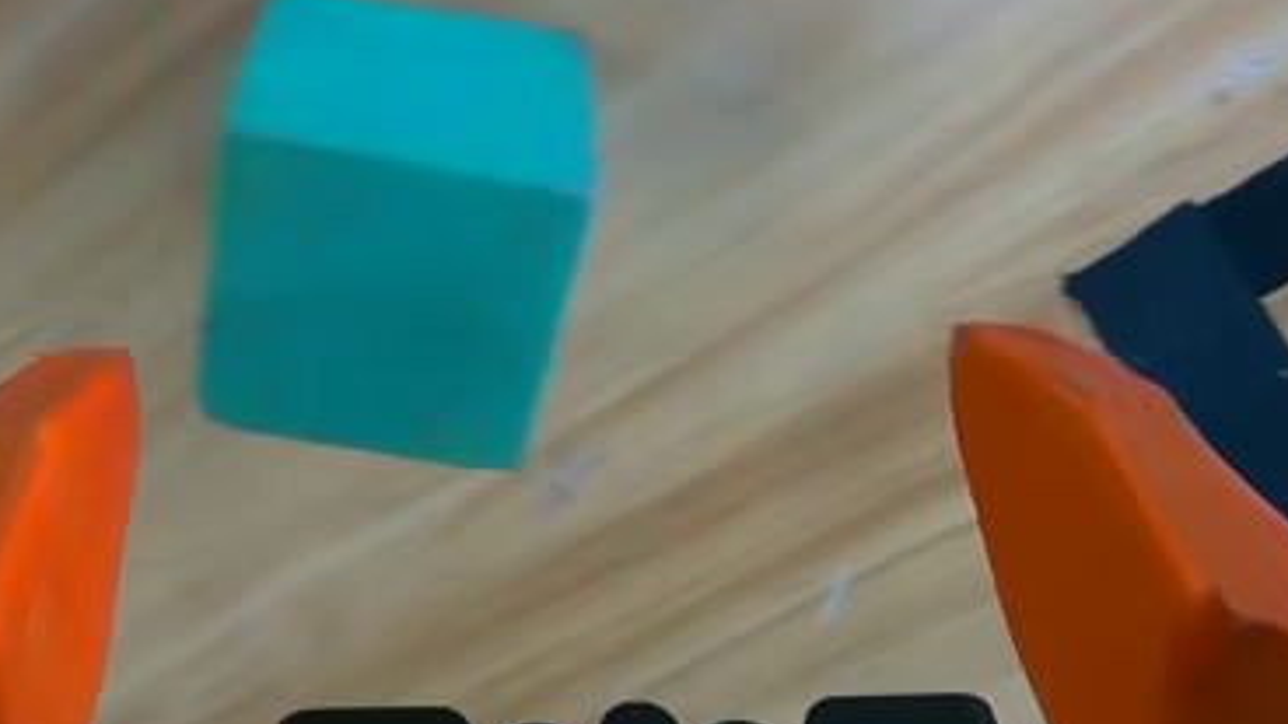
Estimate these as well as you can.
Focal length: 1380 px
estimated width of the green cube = 39 millimetres
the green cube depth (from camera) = 144 millimetres
